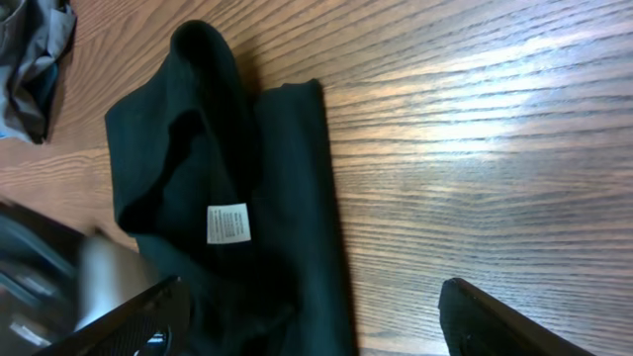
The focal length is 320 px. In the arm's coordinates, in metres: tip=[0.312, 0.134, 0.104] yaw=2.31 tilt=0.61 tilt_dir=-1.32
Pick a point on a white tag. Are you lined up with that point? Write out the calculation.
White tag: at (227, 217)
Spot straight below the gripper: (415, 210)
Gap right in the image ≈ -0.127 m
Gap up in the image ≈ -0.018 m
Image right, in the arm's axes = (cos(yaw), sin(yaw)) = (cos(2.31), sin(2.31)) = (-0.674, 0.739)
Image up, in the arm's axes = (-sin(yaw), cos(yaw)) = (-0.739, -0.674)
Move = gap right × image right + gap up × image up = -0.127 × (-0.674, 0.739) + (-0.018) × (-0.739, -0.674) = (0.099, -0.082) m
Goal = tip + move = (0.312, 0.134) + (0.099, -0.082) = (0.411, 0.052) m
Length of the move = √(0.099² + (-0.082)²) = 0.129 m
Lined up (within 0.02 m)? 0.129 ≥ 0.02, so no
